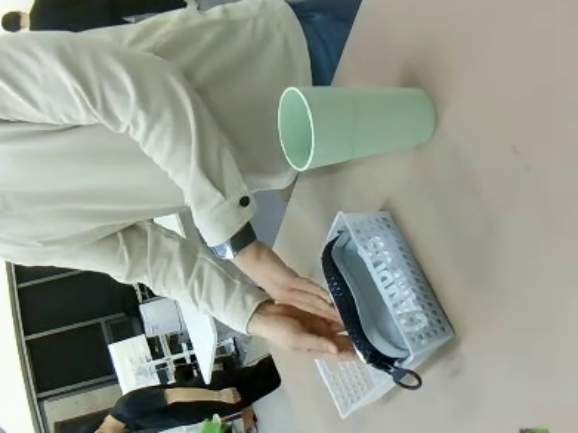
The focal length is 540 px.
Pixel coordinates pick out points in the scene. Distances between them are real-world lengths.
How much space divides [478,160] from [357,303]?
0.212 metres

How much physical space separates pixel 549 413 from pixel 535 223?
0.189 metres

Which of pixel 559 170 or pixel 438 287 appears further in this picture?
pixel 438 287

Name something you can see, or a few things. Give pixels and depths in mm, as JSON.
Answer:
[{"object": "basket", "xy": [411, 296], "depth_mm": 576}]

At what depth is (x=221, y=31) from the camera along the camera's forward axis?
773mm

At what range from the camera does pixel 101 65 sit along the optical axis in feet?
2.093

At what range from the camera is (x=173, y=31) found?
0.746 metres

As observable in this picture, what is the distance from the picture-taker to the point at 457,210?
55.1cm

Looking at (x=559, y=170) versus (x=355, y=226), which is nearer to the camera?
(x=559, y=170)

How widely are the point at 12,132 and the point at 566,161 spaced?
2.184 feet

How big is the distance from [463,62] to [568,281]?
0.235 metres

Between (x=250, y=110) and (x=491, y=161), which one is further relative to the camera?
(x=250, y=110)

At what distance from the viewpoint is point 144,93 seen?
64.4cm

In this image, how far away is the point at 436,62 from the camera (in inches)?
21.29

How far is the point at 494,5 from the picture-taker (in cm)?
45.3

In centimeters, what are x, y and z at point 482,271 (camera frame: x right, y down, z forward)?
(19.8, 5.4, 52.7)

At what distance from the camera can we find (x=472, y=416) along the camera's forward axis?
0.576 m

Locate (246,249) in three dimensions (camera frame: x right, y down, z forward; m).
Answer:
(-0.058, 0.043, 0.721)
